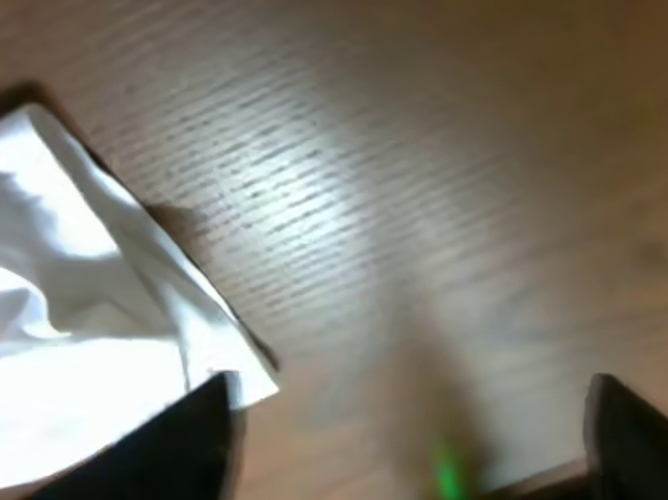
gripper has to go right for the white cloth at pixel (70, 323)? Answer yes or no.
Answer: No.
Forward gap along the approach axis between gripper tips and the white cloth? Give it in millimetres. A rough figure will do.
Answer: 54
